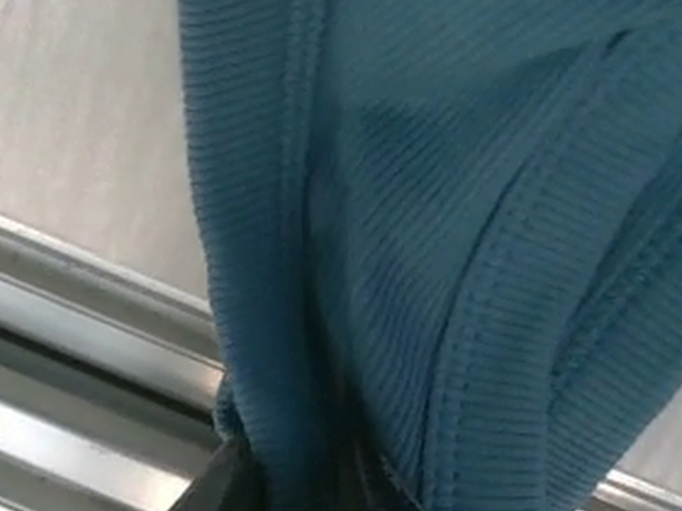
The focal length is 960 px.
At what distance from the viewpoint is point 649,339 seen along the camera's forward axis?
0.460ft

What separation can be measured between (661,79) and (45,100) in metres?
0.09

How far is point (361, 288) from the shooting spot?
13.4 cm

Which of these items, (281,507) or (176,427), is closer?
(281,507)

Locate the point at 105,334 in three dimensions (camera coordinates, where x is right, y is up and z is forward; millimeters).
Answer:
(-40, -13, 160)

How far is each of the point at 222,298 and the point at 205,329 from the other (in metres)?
0.03

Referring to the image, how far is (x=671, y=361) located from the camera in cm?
14.1

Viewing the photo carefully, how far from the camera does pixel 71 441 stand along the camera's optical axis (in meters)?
0.16

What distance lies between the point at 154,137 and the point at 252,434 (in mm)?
49

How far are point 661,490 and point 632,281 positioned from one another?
38 millimetres

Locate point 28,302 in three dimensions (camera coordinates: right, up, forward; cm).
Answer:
(-5.3, -0.8, 16.0)

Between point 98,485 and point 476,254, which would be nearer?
point 476,254

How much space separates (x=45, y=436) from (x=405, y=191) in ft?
0.26

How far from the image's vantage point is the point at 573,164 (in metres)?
0.13

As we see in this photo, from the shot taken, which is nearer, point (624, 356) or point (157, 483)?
point (624, 356)

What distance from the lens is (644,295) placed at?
0.14 metres

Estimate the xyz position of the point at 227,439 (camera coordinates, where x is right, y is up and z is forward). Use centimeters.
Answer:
(-1.8, -2.9, 14.9)

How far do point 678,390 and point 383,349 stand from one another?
0.159 feet

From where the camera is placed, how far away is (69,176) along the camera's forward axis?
153 mm

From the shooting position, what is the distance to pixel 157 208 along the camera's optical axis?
0.15 m

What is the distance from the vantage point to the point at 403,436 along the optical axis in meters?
0.14
